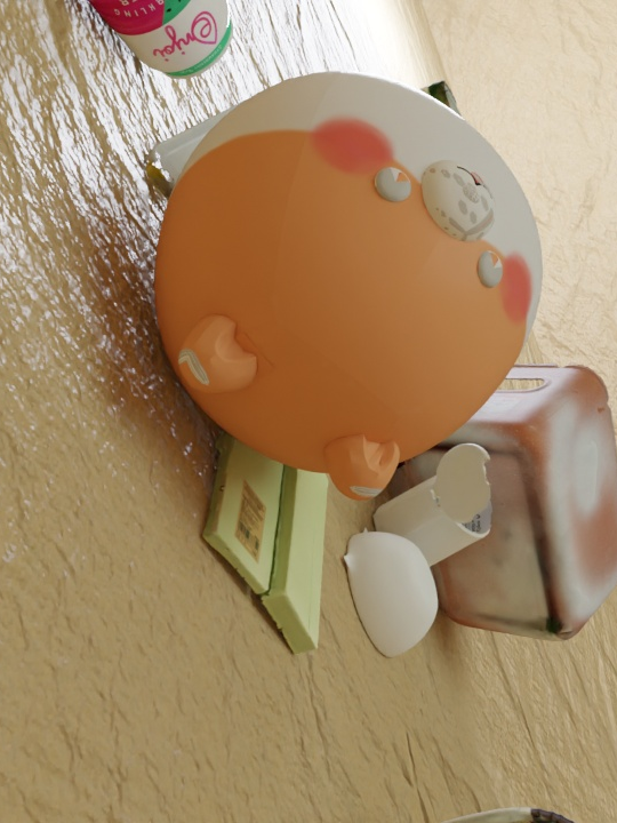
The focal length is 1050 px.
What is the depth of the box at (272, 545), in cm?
77.7
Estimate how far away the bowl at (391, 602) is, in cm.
94.2
